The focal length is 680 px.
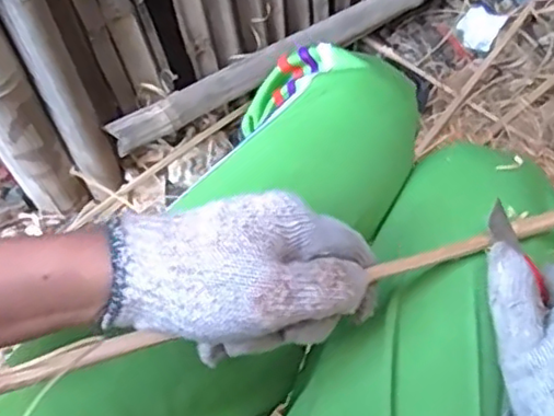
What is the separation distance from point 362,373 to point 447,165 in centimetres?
15.6

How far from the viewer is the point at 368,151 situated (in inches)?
18.53

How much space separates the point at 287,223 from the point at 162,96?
1.958 ft

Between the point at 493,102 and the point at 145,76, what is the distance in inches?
19.61

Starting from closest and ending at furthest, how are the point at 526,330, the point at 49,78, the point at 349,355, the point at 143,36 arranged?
the point at 526,330 → the point at 349,355 → the point at 49,78 → the point at 143,36

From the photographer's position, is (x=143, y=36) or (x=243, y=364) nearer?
(x=243, y=364)

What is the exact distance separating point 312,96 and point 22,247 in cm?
22.0

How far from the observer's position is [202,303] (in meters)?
0.34

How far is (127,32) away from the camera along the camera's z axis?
0.84 meters

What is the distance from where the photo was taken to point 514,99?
1.00 meters

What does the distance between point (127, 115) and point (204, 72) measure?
0.13 metres

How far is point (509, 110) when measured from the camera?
0.98 metres

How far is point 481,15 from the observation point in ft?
3.51

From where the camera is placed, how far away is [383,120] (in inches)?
18.74

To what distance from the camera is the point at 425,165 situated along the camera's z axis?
19.09 inches

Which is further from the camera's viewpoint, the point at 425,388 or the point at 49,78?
the point at 49,78

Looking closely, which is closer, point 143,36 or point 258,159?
point 258,159

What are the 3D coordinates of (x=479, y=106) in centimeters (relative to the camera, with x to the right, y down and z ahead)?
(29.5, -14.8, 97.6)

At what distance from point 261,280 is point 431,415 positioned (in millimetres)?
142

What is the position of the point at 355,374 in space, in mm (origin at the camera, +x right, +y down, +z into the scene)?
(48, 102, 420)

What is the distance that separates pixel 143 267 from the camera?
1.096 ft

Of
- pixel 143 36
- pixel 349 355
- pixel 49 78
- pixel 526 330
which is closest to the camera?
pixel 526 330

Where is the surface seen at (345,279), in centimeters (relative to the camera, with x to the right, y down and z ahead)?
(3.6, 3.7, 35.7)
